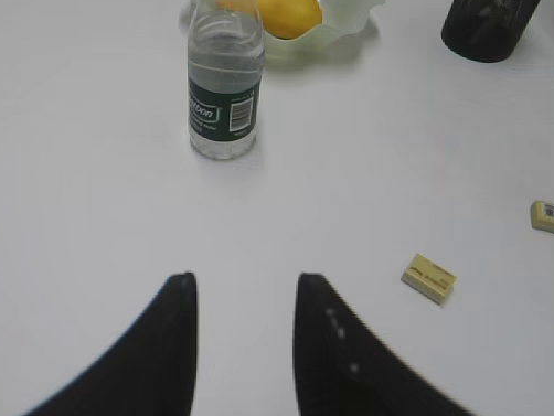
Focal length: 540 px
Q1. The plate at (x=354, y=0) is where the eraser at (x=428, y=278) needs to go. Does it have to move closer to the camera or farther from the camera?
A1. Farther

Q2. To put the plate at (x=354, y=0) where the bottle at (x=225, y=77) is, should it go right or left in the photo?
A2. Left

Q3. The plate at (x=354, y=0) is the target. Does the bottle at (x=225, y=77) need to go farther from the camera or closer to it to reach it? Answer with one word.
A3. Farther

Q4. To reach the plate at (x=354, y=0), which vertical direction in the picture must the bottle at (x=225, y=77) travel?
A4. Up

